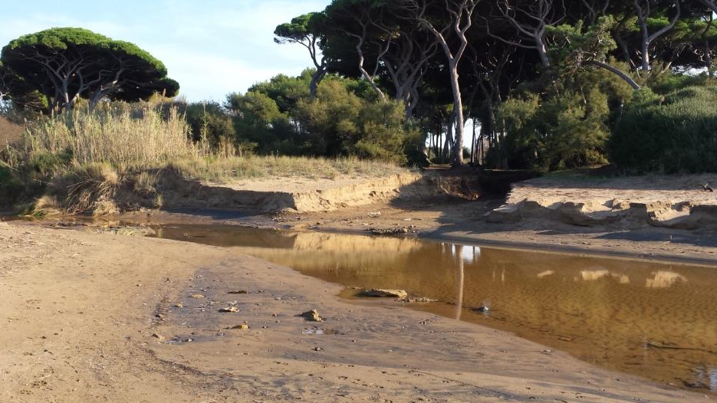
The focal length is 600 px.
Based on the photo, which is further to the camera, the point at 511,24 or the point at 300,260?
the point at 511,24

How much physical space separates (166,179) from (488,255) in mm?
11122

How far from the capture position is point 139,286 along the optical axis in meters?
7.52

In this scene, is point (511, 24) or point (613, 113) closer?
point (613, 113)

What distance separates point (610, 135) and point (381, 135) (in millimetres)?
8163

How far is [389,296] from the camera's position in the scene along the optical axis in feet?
25.3

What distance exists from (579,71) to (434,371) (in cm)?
1996

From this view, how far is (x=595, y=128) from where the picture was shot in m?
20.4

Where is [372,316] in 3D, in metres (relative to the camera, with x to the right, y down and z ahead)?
(0.15, 1.26, 6.60)

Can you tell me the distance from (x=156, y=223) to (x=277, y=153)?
263 inches

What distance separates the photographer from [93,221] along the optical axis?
1628cm

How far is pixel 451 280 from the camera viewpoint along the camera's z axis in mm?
9095

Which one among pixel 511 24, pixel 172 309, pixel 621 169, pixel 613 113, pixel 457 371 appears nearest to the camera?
pixel 457 371

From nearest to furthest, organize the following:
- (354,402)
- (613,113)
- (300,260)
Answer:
(354,402)
(300,260)
(613,113)

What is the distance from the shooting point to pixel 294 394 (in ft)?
12.9

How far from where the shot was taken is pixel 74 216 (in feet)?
57.0

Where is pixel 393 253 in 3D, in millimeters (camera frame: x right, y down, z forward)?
(681, 1013, 11560)

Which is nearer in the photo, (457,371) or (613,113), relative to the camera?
(457,371)

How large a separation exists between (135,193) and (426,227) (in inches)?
368

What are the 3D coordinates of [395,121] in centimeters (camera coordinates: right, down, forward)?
(145, -315, 2353)

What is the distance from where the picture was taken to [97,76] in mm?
34606

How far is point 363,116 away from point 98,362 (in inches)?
767

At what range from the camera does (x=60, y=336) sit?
509cm
